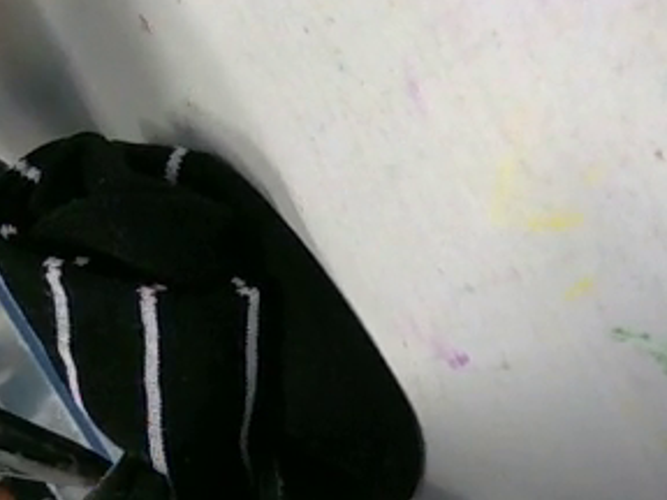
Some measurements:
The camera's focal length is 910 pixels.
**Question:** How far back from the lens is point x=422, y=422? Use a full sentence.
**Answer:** The depth of point x=422, y=422 is 4.3 in.

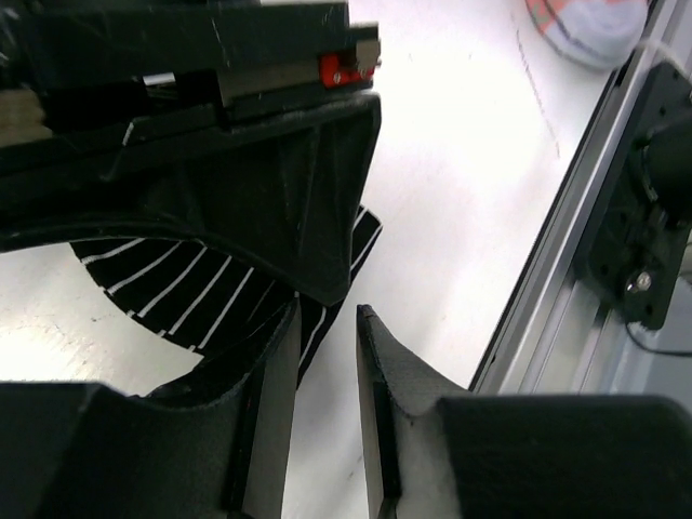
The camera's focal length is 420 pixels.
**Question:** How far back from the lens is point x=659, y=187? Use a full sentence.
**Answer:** The depth of point x=659, y=187 is 10.1 in.

